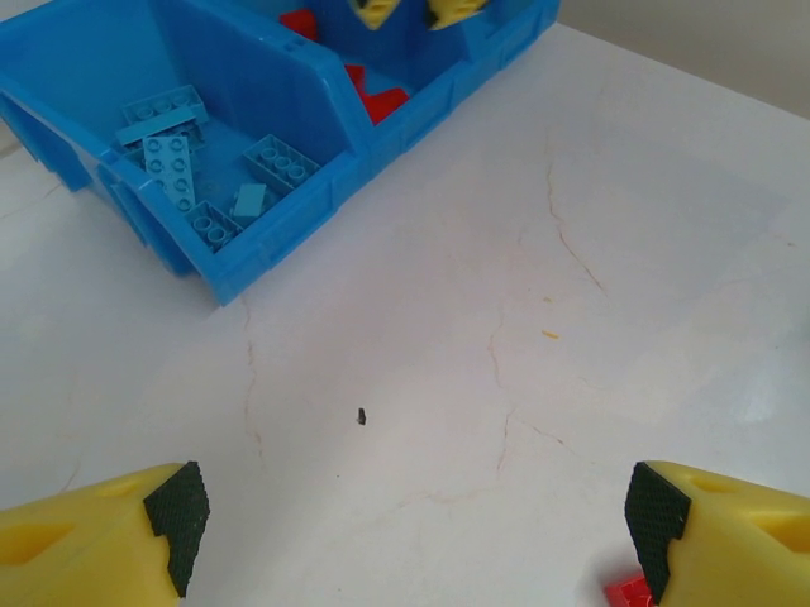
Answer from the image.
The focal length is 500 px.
Sideways distance, fingertips to the blue brick @ (167, 161) in cm?
left by 18.4 cm
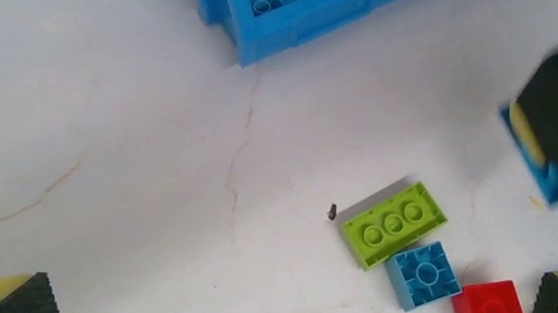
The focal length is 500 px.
Sideways distance, fingertips to the small red plastic brick @ (488, 309) in cm?
right by 11.6 cm
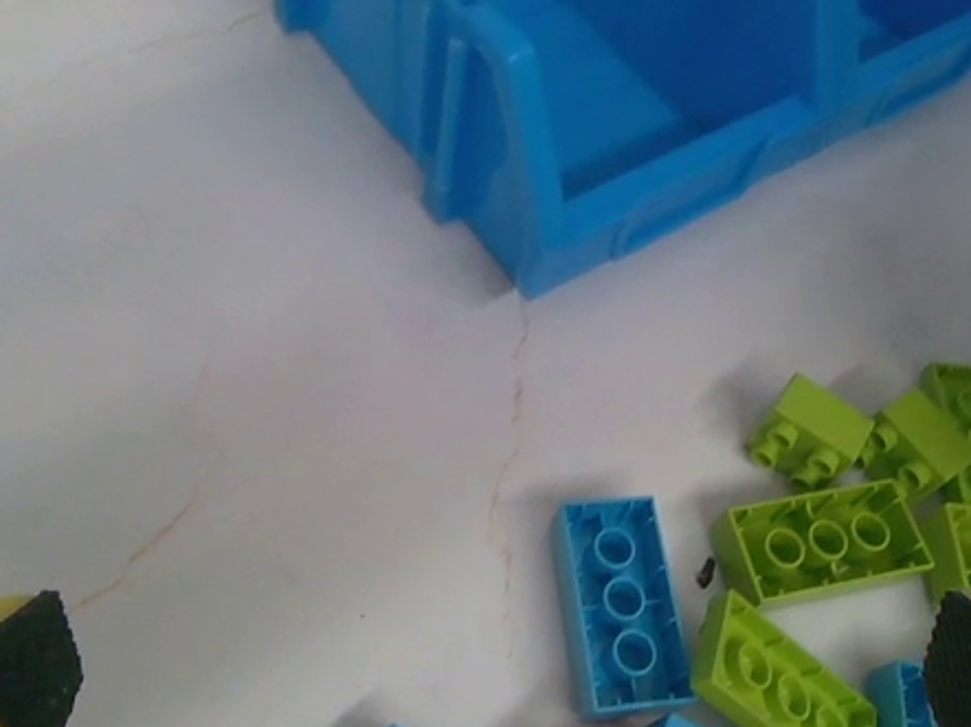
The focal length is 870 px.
Sideways distance, fingertips to the blue brick @ (627, 655) in cm?
right by 4.2 cm
